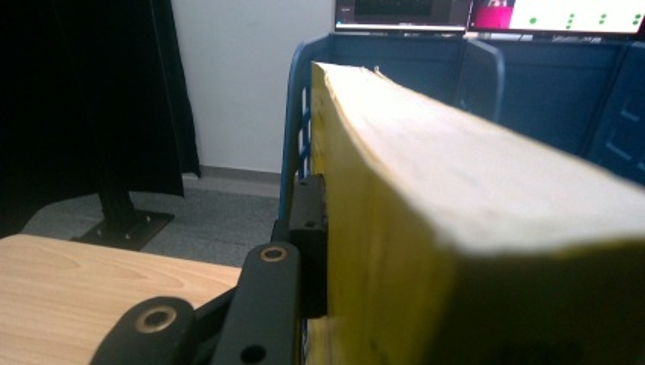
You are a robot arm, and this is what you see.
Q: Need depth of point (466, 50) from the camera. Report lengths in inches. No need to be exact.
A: The depth is 8 inches.
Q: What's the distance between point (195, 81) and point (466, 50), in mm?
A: Roughly 1756 millimeters in a straight line.
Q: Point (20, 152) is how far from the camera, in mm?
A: Looks like 1173 millimeters.
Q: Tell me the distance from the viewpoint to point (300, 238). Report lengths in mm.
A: About 90 millimeters from the camera.
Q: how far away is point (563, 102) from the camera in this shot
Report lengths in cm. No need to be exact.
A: It's roughly 20 centimeters from the lens.
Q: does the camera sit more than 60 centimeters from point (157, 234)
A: yep
